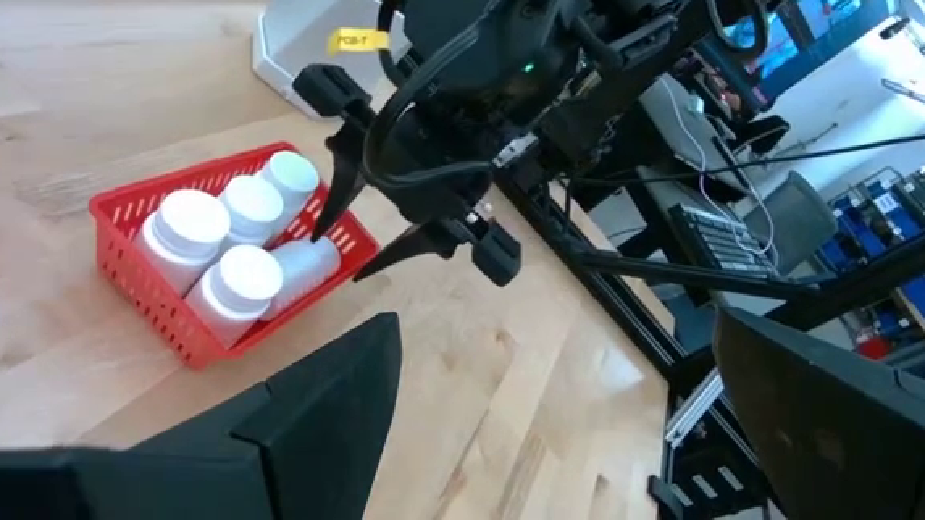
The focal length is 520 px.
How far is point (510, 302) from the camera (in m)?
0.593
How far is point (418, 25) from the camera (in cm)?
24.1
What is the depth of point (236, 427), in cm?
6.2
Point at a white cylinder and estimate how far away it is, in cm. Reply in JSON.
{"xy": [184, 230], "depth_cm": 28.5}
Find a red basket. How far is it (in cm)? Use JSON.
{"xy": [123, 205], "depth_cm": 28.9}
